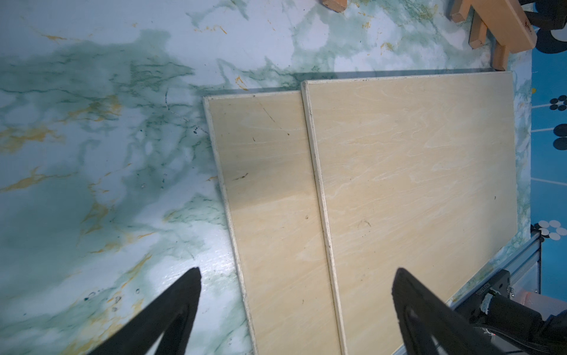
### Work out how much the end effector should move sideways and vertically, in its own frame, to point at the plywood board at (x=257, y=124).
left: 29 millimeters, up: 44 millimeters

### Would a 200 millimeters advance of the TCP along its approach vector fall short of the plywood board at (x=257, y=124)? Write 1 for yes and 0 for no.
0

